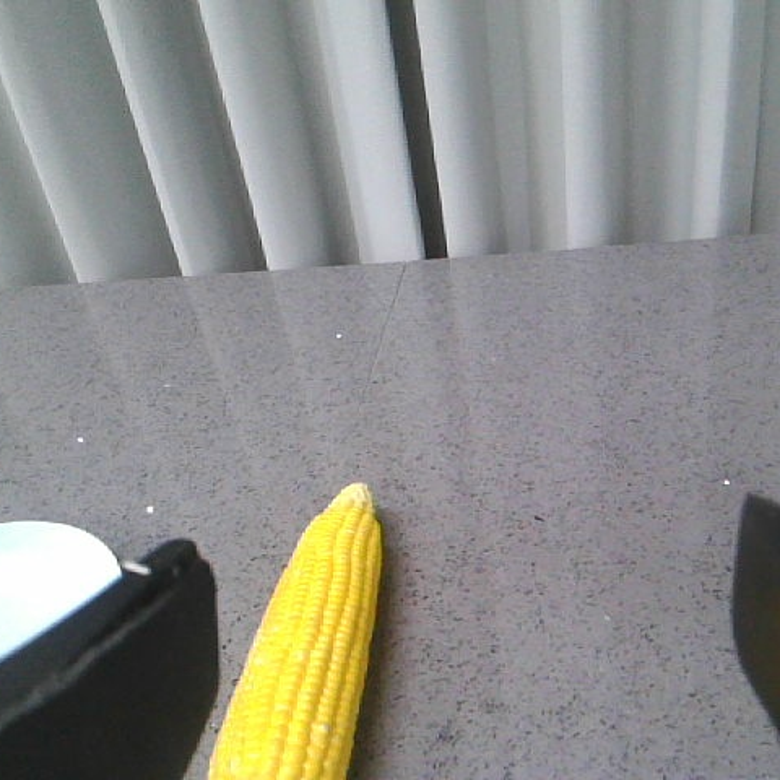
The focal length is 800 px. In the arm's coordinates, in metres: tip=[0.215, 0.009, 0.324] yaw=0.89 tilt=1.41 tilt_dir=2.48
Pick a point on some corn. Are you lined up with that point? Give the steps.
Corn: pixel (291, 719)
Where the gripper would land if it went straight down: below the image
Offset right in the image ≈ -0.092 m
Offset up in the image ≈ 0.108 m
Image right, in the arm's axes = (cos(yaw), sin(yaw)) = (cos(0.89), sin(0.89)) = (0.629, 0.777)
Image up, in the arm's axes = (-sin(yaw), cos(yaw)) = (-0.777, 0.629)
Move = offset right × image right + offset up × image up = -0.092 × (0.629, 0.777) + 0.108 × (-0.777, 0.629) = (-0.142, -0.004) m
Target = tip + move = (0.215, 0.009) + (-0.142, -0.004) = (0.073, 0.005) m
Distance to move = √((-0.142)² + (-0.004)²) = 0.142 m
Lined up (within 0.02 m)? 0.142 ≥ 0.02, so no
